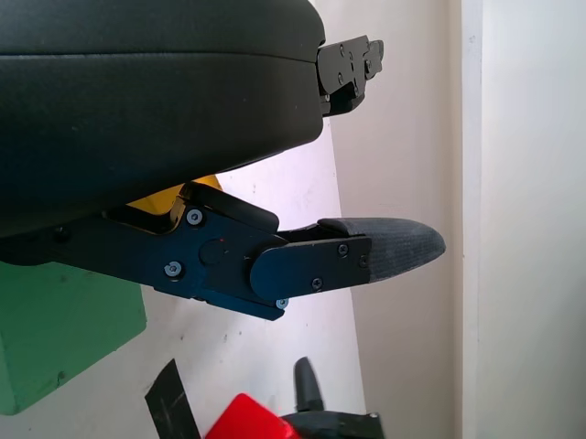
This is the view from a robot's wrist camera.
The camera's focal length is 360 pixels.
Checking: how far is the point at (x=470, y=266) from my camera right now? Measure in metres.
~0.560 m
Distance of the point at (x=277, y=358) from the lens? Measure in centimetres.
~36.5 cm
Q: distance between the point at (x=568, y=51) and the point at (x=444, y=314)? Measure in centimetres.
~44.8 cm
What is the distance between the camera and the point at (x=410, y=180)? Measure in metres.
~0.587 m
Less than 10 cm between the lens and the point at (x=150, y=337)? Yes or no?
no
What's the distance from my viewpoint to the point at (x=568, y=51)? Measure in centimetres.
~52.0 cm
